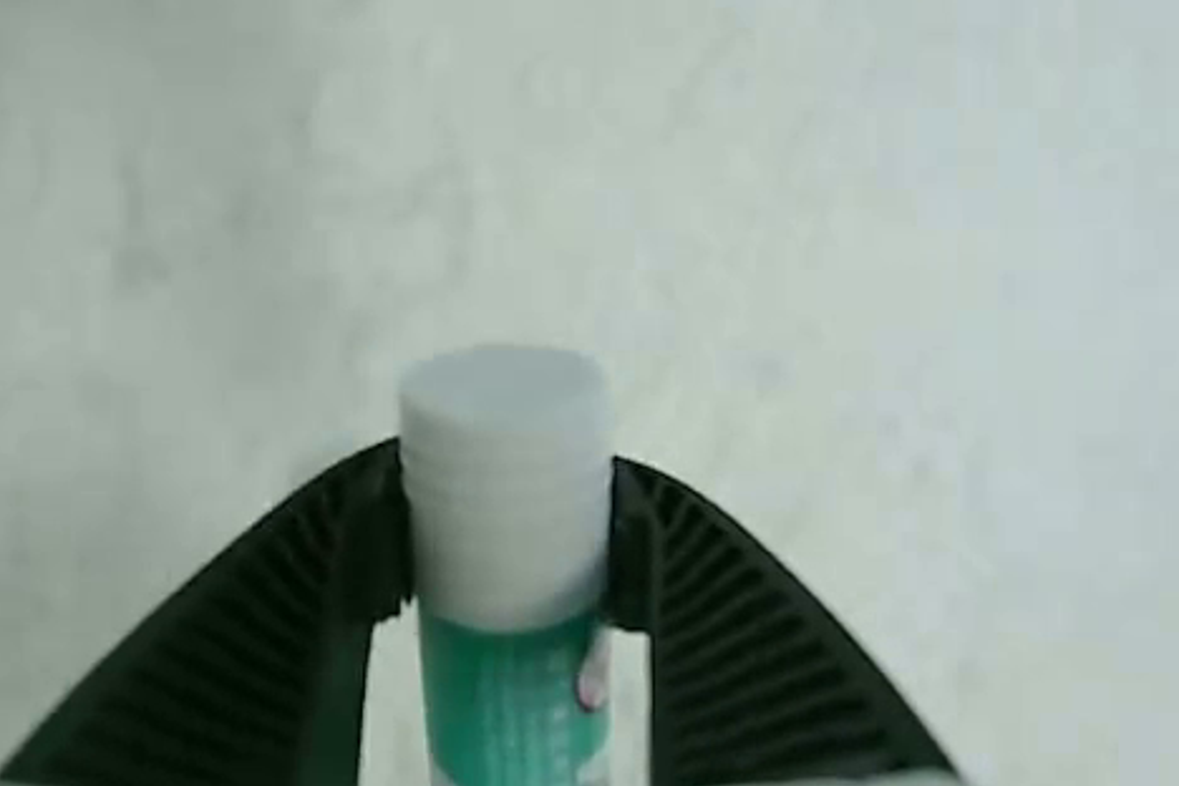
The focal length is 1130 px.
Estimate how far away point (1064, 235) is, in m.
0.232
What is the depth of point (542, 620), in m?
0.123
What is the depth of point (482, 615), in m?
0.122
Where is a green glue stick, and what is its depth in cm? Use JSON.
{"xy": [505, 424], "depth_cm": 11.4}
